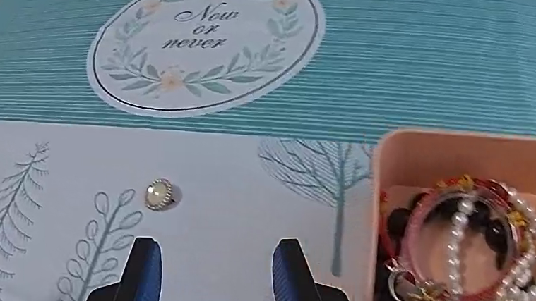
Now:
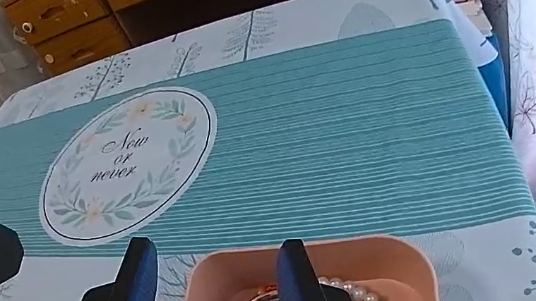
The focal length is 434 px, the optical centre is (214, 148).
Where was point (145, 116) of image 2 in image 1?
out of view
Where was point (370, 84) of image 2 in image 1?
[483, 16]
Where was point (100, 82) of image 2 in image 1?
out of view
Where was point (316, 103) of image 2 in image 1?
[433, 18]
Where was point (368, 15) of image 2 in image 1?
out of view
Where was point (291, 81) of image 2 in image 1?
out of view
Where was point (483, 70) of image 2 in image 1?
hidden
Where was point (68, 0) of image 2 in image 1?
out of view
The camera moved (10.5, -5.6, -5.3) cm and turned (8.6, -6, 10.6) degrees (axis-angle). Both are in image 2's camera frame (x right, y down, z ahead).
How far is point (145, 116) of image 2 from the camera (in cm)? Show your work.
In image 1: out of view, so can't triangulate
Depth by eye ≈ 45.3 cm
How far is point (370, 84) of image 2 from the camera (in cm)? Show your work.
In image 1: (483, 16)
Lens distortion: too large to triangulate
Depth by eye ≈ 34.5 cm
